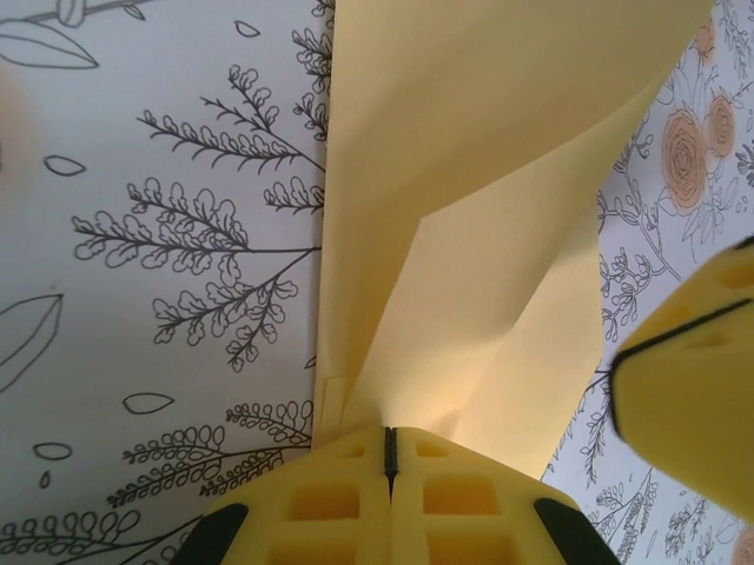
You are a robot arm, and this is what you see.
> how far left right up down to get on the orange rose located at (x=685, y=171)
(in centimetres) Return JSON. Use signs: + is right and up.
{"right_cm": 11.7, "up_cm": 3.4}
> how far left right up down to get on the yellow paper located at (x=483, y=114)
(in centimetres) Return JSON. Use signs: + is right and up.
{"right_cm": 2.2, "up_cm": 6.0}
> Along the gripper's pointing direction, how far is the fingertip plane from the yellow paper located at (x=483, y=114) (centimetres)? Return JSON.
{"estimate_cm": 4.7}
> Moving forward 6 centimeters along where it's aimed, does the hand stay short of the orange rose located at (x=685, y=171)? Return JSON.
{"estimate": true}
